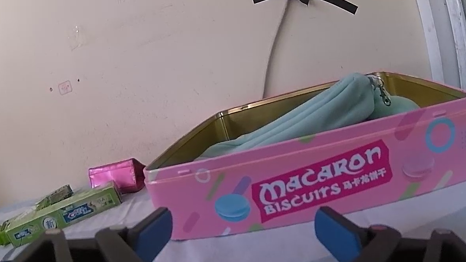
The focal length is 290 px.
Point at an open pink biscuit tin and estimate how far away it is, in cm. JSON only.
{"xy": [318, 172], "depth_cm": 20.1}
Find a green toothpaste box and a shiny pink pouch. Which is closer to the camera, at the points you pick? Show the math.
Green toothpaste box: at (63, 218), depth: about 34.4 cm
Shiny pink pouch: at (114, 176), depth: about 41.7 cm
Compare the depths: 34.4 < 41.7
Answer: green toothpaste box
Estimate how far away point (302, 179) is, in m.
0.204
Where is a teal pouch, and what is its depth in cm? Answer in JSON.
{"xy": [299, 120], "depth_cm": 24.7}
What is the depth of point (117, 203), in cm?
38.0
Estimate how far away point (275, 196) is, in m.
0.212
